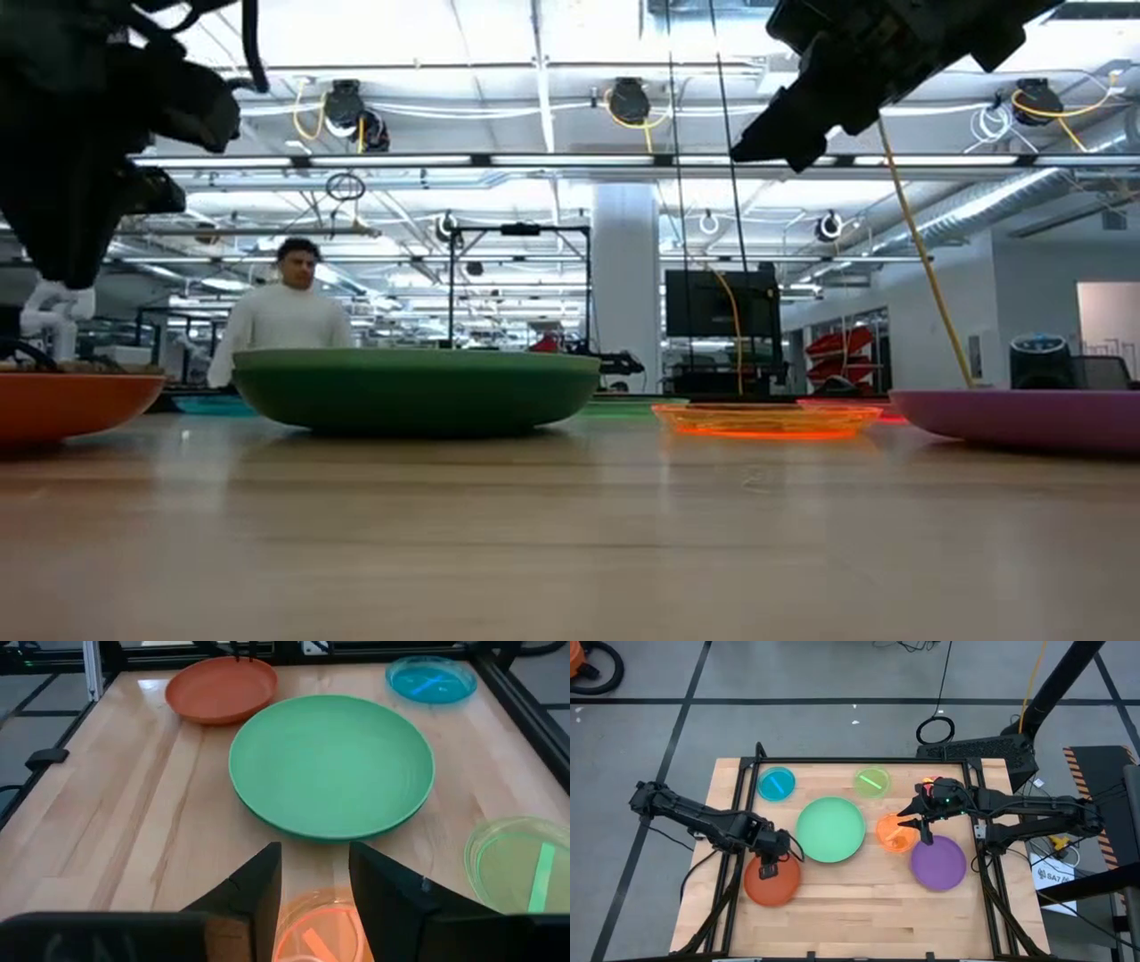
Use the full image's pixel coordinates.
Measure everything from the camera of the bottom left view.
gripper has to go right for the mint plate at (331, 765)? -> yes
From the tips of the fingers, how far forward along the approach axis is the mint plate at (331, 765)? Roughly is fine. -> The mint plate at (331, 765): 29 centimetres.
